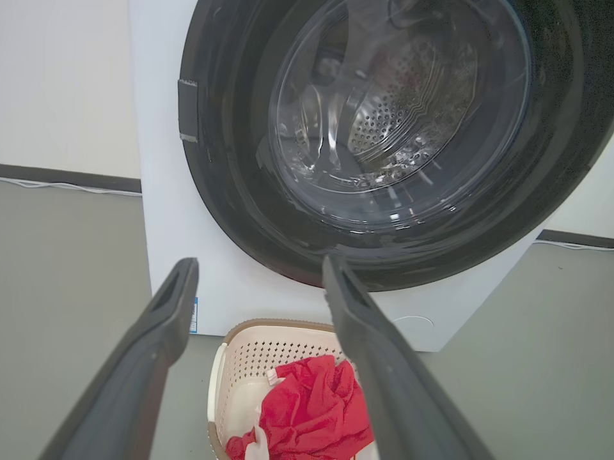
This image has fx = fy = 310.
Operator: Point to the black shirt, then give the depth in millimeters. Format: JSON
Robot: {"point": null, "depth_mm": null}
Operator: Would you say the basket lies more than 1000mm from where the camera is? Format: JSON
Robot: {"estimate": false}
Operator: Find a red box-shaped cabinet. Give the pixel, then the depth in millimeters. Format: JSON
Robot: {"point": null, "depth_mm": null}
